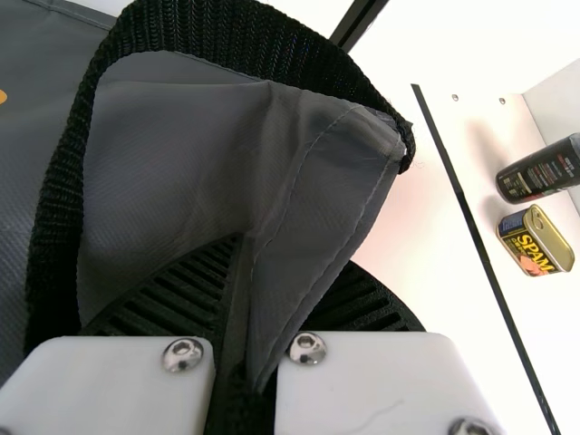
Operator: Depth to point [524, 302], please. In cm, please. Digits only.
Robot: 48.1
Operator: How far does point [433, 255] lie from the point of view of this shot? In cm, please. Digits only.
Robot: 44.0
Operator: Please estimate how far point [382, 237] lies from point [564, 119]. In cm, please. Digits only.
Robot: 49.2
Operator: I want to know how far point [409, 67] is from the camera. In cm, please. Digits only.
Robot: 50.7
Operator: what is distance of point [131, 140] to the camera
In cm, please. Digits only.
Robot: 20.1
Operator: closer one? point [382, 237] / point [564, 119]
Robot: point [382, 237]
